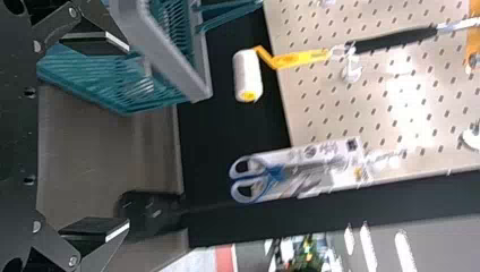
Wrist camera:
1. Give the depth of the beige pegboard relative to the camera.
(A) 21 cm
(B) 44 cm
B
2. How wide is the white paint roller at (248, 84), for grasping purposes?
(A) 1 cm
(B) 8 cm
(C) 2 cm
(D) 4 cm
D
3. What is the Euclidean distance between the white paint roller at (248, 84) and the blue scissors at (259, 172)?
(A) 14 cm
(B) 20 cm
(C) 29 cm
A
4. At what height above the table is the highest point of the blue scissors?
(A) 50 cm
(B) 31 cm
B
